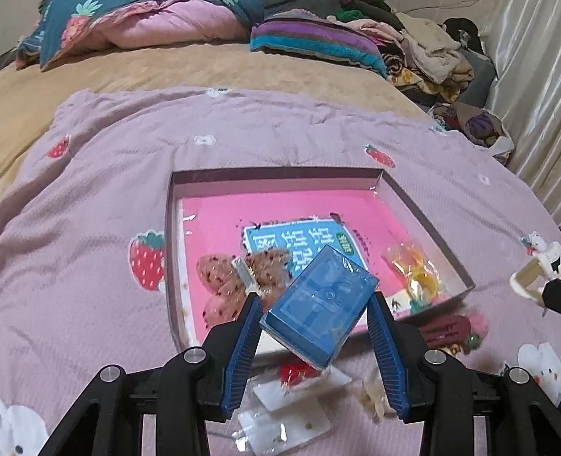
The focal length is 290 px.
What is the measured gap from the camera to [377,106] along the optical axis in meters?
0.761

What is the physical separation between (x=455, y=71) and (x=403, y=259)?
1.786 metres

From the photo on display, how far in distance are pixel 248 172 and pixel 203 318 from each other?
193mm

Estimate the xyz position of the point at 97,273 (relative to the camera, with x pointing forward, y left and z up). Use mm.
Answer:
(249, 185, -44)

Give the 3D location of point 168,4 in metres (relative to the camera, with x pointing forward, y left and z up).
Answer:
(0.894, 0.501, 0.926)

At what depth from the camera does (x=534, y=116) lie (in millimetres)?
1120

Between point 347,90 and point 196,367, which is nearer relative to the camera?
point 196,367

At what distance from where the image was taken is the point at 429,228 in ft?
1.118

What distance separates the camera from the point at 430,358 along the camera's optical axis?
0.070 metres

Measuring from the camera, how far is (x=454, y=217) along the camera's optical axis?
1.354ft

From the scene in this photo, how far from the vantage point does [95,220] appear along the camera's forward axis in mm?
285

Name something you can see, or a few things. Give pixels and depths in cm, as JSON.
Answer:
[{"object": "yellow packet", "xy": [414, 273], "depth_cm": 30.1}, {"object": "blue plastic jewelry box", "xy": [320, 307], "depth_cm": 10.6}, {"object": "lilac strawberry-print blanket", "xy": [77, 223], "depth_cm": 27.7}, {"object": "brown butterfly clip", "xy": [238, 282], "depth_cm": 24.3}, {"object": "shallow pink-bottomed tray", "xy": [266, 175], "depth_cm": 37.1}]

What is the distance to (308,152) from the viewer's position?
18.40 inches

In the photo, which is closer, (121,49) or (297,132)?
(297,132)

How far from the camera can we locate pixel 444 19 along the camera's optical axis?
1.576 metres

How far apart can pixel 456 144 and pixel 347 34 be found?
0.756m

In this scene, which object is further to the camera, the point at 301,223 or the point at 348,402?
the point at 301,223

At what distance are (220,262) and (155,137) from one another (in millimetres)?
274
